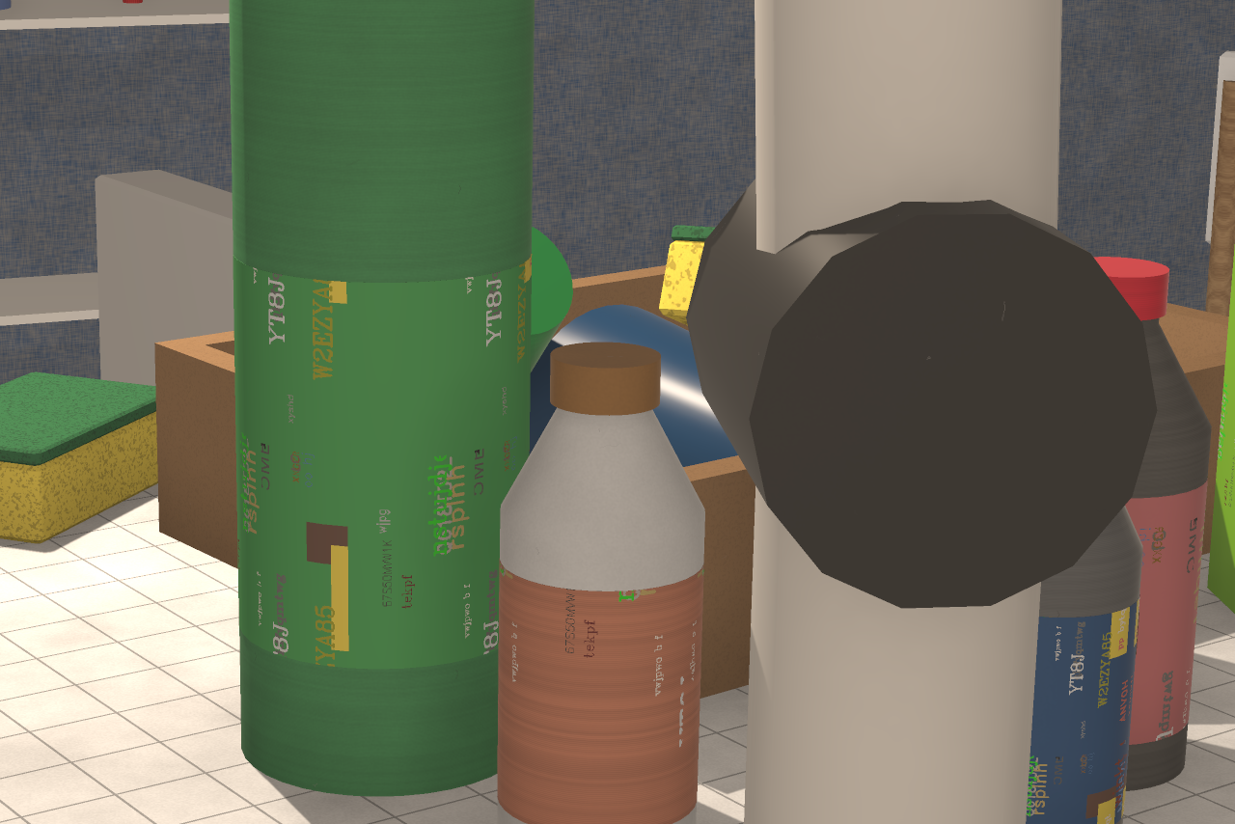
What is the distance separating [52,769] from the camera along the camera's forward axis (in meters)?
0.811

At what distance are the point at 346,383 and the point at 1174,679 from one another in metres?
0.264

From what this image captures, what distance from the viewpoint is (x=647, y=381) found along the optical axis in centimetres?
72.2

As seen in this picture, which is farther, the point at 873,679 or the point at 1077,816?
the point at 1077,816

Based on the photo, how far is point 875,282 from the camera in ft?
1.791

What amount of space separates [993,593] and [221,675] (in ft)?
1.279

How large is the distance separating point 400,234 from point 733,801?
19.5 cm

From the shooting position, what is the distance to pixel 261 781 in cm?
80.6

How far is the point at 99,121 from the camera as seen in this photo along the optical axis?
3178mm

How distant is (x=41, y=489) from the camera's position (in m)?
1.018

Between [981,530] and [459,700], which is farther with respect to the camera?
[459,700]

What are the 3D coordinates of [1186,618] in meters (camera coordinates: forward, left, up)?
(0.808, -0.170, -0.062)

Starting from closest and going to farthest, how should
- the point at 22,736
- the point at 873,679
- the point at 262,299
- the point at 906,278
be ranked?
the point at 906,278 < the point at 873,679 < the point at 262,299 < the point at 22,736

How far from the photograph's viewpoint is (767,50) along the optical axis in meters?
0.572

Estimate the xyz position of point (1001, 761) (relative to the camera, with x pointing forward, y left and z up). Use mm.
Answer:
(599, -85, -78)

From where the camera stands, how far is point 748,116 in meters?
3.528
